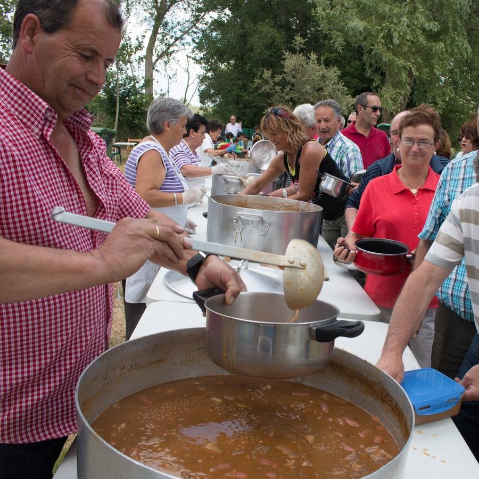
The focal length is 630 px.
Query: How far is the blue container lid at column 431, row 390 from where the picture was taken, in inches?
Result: 58.8 inches
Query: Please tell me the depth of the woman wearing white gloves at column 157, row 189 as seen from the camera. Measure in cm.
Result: 292.6 centimeters
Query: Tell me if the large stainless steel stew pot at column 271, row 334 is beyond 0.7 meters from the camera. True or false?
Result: true
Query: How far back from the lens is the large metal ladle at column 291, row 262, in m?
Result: 1.286 meters
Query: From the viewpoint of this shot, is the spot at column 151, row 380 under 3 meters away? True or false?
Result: true
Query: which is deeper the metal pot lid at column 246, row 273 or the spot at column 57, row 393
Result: the metal pot lid at column 246, row 273
